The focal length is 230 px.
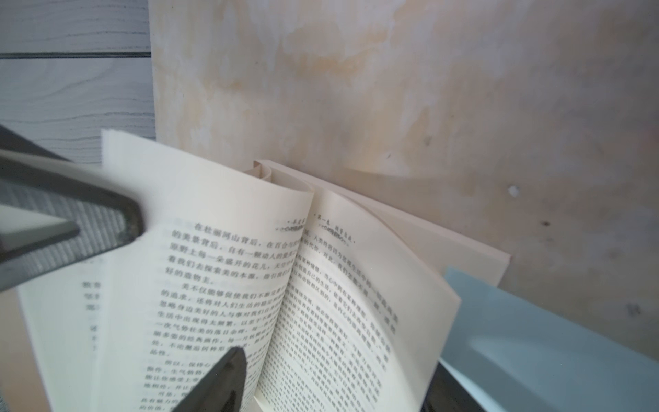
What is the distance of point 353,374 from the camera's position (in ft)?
0.376

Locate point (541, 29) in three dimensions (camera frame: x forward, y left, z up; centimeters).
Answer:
(7.4, -6.9, 5.6)

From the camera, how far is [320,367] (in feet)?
0.433

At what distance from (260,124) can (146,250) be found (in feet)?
0.378

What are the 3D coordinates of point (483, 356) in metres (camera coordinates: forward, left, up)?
(0.094, -0.064, -0.054)

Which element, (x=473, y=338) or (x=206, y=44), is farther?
(x=206, y=44)

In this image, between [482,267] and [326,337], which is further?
[326,337]

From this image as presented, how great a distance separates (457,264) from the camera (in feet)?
0.319

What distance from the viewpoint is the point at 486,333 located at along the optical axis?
9.3 centimetres

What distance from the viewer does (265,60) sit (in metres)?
0.160

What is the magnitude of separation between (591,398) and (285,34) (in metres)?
0.209

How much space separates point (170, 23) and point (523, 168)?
1.120 feet

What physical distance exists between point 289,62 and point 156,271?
5.17 inches

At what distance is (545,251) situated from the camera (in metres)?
0.080

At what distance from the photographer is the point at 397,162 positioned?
0.110 metres

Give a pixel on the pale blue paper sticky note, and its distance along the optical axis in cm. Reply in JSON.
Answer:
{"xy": [535, 339], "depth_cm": 8.3}

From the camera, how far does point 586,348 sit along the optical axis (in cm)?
7.5

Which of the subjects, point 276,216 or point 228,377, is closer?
point 228,377
